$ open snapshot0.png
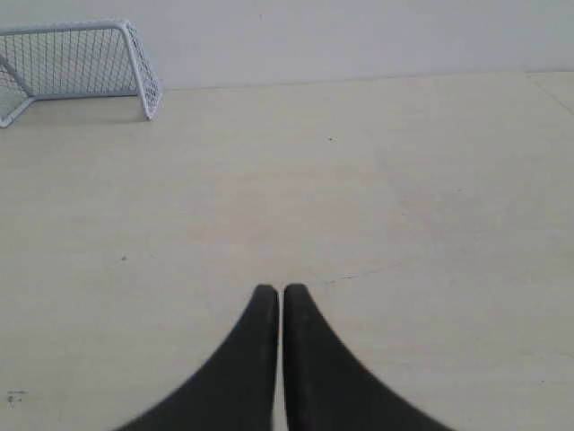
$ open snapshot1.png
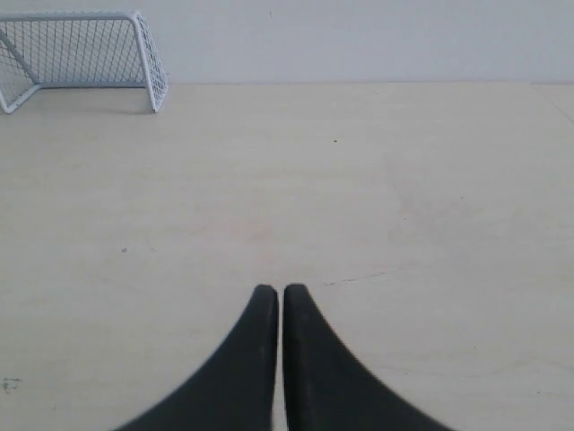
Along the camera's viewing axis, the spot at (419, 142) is 521 millimeters out.
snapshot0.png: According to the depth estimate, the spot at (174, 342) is 312 millimeters from the camera.
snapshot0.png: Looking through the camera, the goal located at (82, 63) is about 612 millimeters away.
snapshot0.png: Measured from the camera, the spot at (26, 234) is 414 millimeters away.
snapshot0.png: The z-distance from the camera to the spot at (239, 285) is 351 millimeters.
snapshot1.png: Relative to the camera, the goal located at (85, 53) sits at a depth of 610 millimeters.
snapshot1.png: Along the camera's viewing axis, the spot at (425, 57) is 632 millimeters out.
